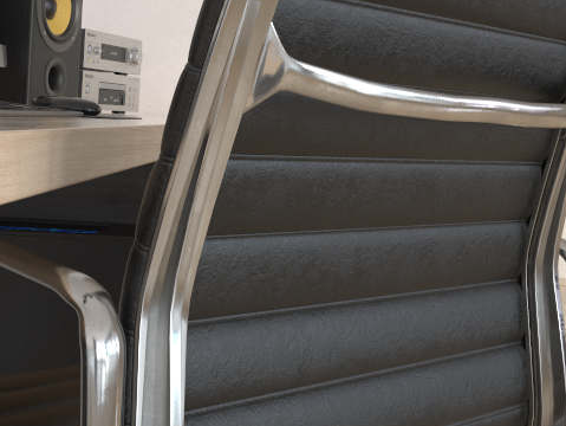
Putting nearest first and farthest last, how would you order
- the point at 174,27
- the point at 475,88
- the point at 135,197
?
the point at 475,88, the point at 135,197, the point at 174,27

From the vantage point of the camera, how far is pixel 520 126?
799mm

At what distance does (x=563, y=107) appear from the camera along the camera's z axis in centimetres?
83

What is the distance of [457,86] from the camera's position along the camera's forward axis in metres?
0.83

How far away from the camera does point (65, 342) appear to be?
6.60ft

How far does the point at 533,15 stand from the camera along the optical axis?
85 cm

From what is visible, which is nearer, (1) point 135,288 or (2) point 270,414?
(1) point 135,288

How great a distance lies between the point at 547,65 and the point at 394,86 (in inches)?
10.6

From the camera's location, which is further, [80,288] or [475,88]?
[475,88]

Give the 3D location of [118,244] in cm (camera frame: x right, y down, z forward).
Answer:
(-30, 6, 199)

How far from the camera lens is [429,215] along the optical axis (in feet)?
2.85

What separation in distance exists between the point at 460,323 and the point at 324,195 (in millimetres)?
226

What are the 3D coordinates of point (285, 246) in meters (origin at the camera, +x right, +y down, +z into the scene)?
(0.00, 0.02, 0.76)

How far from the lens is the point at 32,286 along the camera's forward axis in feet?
6.58

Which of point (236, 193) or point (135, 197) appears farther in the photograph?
point (135, 197)

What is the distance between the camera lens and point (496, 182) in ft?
3.01

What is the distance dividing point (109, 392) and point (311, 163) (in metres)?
0.22

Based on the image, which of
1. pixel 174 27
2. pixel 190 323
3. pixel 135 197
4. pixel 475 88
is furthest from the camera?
pixel 174 27

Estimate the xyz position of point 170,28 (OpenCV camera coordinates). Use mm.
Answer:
(-295, -488, 2804)

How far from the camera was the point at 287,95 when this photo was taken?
2.32 feet

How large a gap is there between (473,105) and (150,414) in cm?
31

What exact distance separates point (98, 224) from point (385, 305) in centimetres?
141

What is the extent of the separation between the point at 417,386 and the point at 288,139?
27cm
